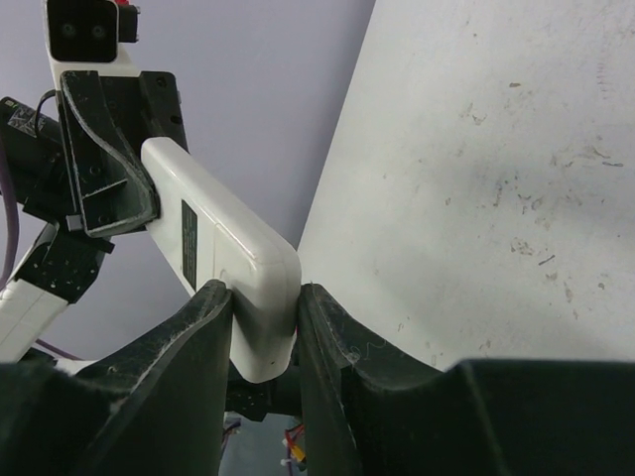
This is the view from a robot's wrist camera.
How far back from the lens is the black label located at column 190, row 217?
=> 17.4 cm.
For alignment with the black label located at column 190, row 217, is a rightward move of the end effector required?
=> No.
